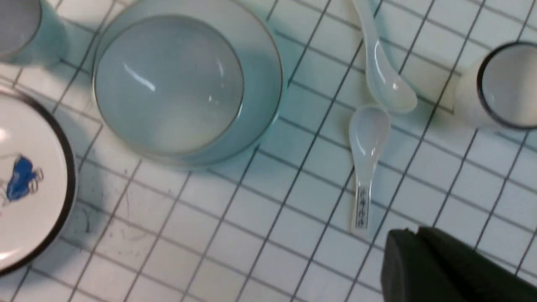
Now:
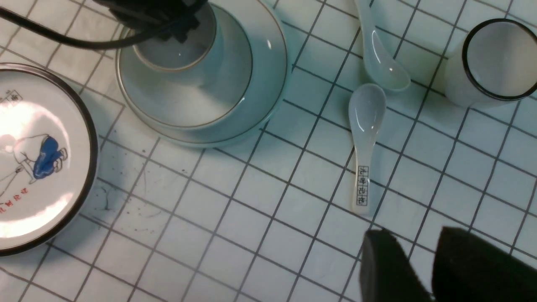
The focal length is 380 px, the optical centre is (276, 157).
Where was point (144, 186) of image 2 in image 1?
[127, 208]
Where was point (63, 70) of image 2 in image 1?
[34, 84]
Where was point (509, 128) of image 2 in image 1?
[521, 147]
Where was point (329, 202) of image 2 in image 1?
[326, 223]
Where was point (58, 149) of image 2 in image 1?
[33, 170]
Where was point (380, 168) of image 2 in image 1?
[382, 189]
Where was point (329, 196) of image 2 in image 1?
[327, 217]
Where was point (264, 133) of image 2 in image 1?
[257, 152]
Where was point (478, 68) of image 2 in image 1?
[493, 87]
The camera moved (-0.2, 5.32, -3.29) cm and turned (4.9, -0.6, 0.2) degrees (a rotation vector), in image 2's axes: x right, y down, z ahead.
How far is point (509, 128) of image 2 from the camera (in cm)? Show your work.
In image 1: (521, 147)
Lens distortion: small
With the camera's turn undone = (521, 147) rotated by (-4.9, 0.6, -0.2) degrees = (527, 179)
Shift in y = 179 − 128 = 51 px
Pixels from centre = 179 − 157 = 22 px
Depth = (focal length × move down − pixels from centre × move ahead) ÷ shift = (380 × 5.32 − 22 × (-3.29)) ÷ 51 = (2021.6 − (-72.38)) ÷ 51 = 2093.98 ÷ 51 = 41.1 cm
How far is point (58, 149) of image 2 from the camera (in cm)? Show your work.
In image 1: (33, 170)
Lens distortion: small
With the camera's turn undone = (33, 170) rotated by (-4.9, 0.6, -0.2) degrees = (37, 203)
Shift in y = 203 − 149 = 54 px
Pixels from centre = 203 − 157 = 46 px
Depth = (focal length × move down − pixels from centre × move ahead) ÷ shift = (380 × 5.32 − 46 × (-3.29)) ÷ 54 = (2021.6 − (-151.34)) ÷ 54 = 2172.94 ÷ 54 = 40.2 cm
